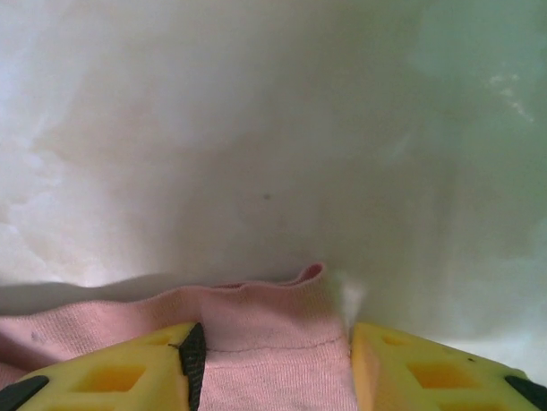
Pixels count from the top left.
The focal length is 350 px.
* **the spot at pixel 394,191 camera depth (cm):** 8.1
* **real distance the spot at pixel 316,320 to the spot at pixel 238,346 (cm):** 2.3
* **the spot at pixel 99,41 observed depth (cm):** 7.2
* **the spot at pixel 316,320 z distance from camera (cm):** 8.9
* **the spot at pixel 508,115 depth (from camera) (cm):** 7.5
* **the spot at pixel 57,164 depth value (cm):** 8.1
